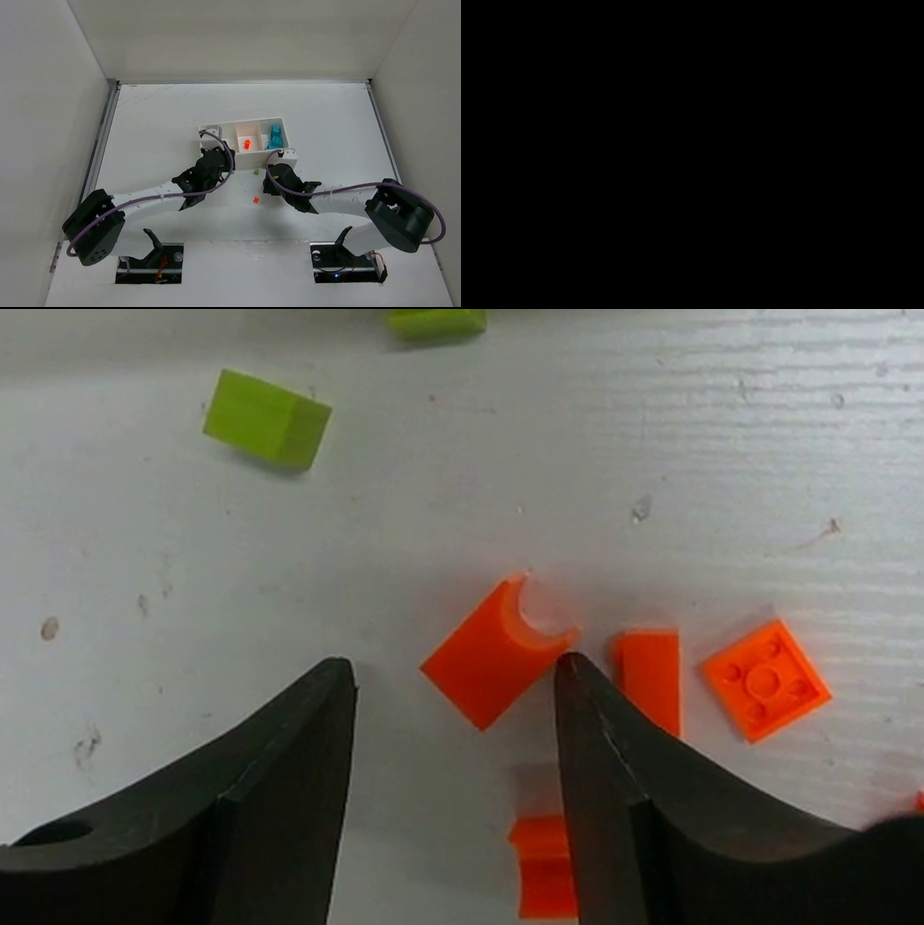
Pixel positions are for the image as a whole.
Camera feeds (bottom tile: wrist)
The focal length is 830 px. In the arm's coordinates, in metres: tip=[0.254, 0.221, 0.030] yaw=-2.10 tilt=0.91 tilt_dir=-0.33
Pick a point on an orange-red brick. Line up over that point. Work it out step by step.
Orange-red brick: at (498, 650)
Going straight down, the gripper lands at: (453, 672)
Gap right in the picture ≈ 0.009 m
Gap up in the picture ≈ 0.004 m
Picture right, in the arm's axes = (cos(yaw), sin(yaw)) = (cos(-2.10), sin(-2.10)) = (-0.505, -0.863)
Picture up, in the arm's axes = (-sin(yaw), cos(yaw)) = (0.863, -0.505)
Move = gap right × picture right + gap up × picture up = 0.009 × (-0.505, -0.863) + 0.004 × (0.863, -0.505) = (-0.001, -0.010) m
Target = tip + move = (0.254, 0.221) + (-0.001, -0.010) = (0.253, 0.211) m
Length of the move = √((-0.001)² + (-0.010)²) = 0.010 m
Lined up before the move (within 0.02 m)? 0.010 < 0.02, so yes
